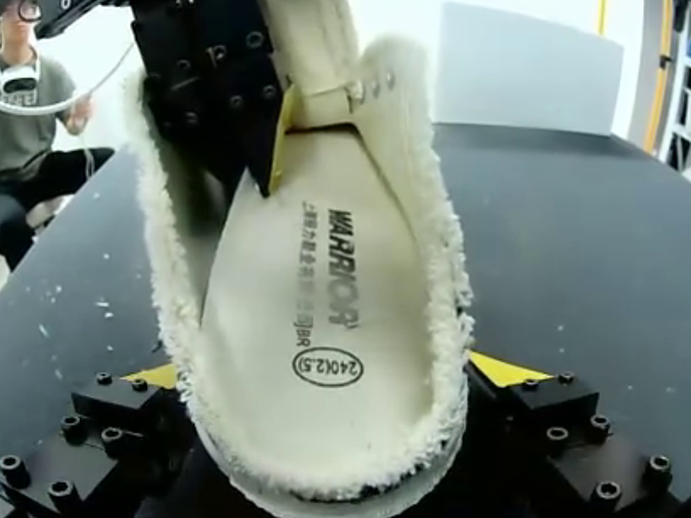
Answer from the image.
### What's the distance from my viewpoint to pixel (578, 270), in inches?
6.5 inches.

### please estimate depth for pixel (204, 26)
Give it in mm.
88 millimeters.

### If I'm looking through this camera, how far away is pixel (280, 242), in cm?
11.0 centimeters.

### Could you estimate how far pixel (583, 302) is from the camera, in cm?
14.6 centimeters.

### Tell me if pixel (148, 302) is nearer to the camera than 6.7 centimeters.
No.

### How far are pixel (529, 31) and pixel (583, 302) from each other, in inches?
13.0 inches.

